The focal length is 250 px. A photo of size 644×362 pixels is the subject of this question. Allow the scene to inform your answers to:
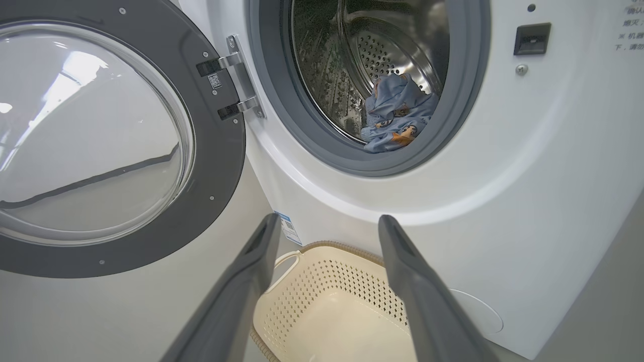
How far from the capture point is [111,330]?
1.909ft

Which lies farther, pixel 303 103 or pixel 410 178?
pixel 303 103

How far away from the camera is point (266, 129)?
462mm

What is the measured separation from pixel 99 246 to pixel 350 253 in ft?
1.454

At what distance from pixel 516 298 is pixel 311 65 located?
0.528 m

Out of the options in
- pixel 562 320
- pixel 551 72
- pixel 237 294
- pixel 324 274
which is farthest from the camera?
pixel 324 274

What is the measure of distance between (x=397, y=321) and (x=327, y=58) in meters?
0.556

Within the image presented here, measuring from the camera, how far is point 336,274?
514mm

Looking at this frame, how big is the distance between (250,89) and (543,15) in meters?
0.378

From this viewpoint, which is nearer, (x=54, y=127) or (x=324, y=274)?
(x=54, y=127)

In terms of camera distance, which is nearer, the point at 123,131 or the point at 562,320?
the point at 562,320

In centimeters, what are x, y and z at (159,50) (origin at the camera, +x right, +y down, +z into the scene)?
(-23.6, -18.8, 33.6)

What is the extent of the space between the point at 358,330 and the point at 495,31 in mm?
496

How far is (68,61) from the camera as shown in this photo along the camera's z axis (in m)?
0.296

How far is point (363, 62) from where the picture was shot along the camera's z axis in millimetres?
563

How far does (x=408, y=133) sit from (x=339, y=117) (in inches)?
6.55

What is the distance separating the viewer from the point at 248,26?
1.146ft

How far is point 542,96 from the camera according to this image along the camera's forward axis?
186 mm

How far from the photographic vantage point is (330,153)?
399 millimetres

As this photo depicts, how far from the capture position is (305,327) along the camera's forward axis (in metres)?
0.491

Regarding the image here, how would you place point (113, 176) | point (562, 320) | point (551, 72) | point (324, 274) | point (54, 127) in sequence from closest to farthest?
point (551, 72) < point (562, 320) < point (54, 127) < point (113, 176) < point (324, 274)

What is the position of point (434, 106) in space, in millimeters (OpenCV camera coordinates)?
(175, -120, 385)

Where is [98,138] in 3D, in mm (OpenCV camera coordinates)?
(-326, -64, 338)
